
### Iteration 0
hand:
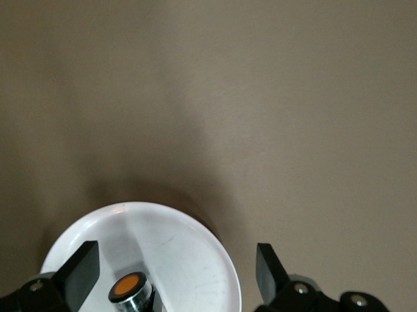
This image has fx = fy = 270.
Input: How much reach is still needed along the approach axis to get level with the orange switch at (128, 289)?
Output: About 5.3 cm.
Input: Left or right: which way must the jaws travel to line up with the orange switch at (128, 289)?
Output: Left.
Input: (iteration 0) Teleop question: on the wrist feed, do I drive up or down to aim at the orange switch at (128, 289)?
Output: Down.

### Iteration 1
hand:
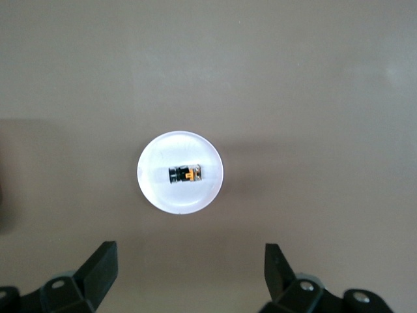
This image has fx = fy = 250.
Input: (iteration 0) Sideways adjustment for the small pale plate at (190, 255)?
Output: Right 0.4 cm.
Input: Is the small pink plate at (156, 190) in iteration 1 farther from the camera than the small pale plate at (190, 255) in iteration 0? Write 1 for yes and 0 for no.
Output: 1
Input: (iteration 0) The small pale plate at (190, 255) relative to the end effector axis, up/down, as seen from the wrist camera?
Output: Down 4.8 cm.
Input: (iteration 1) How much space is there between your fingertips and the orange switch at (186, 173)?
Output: About 36.5 cm.
